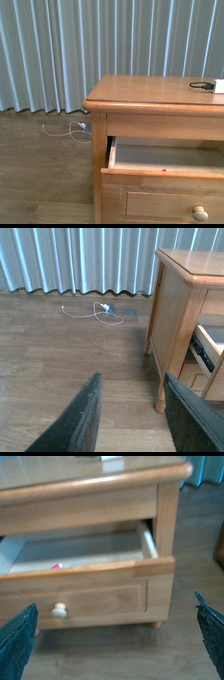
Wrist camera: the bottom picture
Check whether the drawer at (87,591) lies right of the TCP. True or false?
False
Still short of the drawer at (87,591) after the jaws advance 11 centimeters straight ahead? True or false?
True
